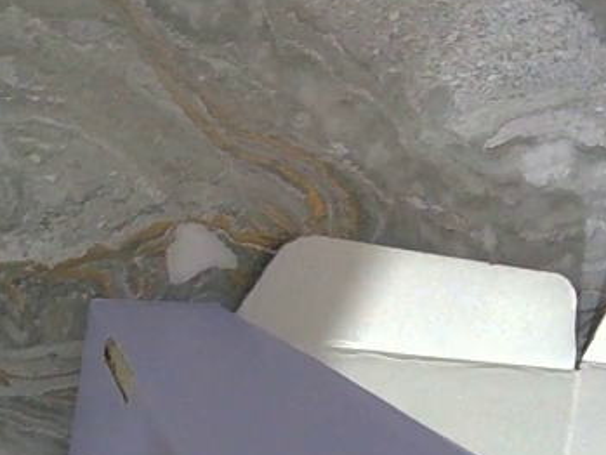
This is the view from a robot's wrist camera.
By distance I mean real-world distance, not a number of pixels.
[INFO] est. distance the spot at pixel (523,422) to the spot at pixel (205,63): 16.8 cm.
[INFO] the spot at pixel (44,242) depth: 19.8 cm.
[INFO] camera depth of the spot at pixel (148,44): 20.5 cm.
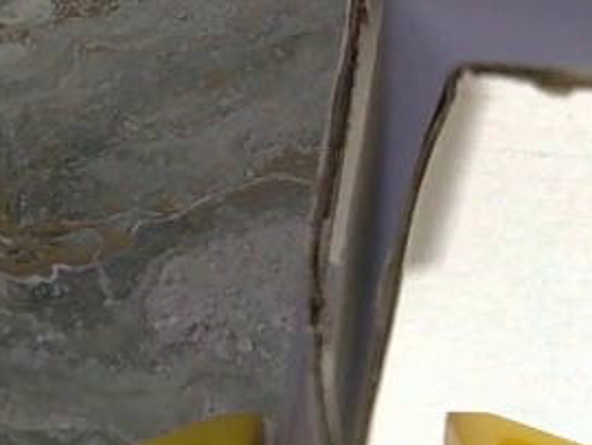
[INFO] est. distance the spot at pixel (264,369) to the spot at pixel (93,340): 4.2 cm.
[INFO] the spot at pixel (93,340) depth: 21.5 cm.
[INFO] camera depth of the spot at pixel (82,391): 20.8 cm.
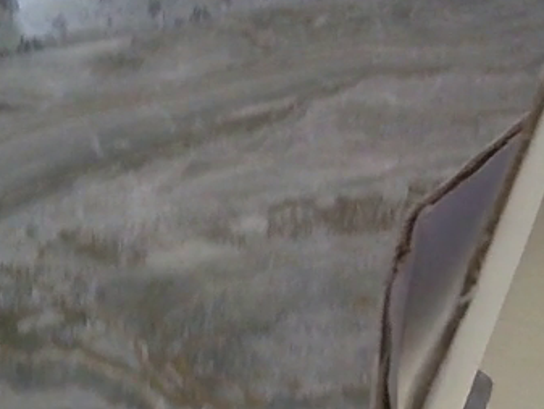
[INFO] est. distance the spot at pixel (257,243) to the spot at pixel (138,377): 8.0 cm.
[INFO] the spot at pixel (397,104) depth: 37.0 cm.
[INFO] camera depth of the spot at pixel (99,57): 40.3 cm.
